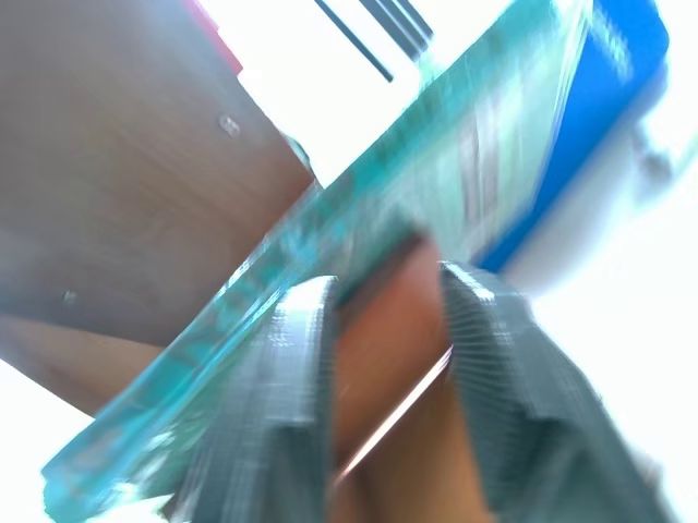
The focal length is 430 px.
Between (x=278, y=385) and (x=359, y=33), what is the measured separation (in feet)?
3.192

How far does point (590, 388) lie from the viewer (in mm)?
67

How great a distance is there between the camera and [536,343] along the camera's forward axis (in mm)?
71

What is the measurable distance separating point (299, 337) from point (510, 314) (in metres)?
0.037

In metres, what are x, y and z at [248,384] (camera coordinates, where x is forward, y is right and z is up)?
(0.067, -0.016, -0.019)

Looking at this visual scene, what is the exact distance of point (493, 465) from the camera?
0.069 metres

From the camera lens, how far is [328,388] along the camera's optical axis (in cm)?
7.7

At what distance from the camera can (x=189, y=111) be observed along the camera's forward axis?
0.210 metres

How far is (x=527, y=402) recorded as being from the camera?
0.062 meters

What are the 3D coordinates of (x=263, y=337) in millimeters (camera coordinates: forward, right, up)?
(75, -15, -13)

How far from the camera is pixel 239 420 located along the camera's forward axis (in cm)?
6.3

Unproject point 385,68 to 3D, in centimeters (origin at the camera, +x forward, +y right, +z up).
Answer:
(93.0, 8.0, 42.2)

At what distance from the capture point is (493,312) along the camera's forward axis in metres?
0.075

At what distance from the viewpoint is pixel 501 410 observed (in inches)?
2.67
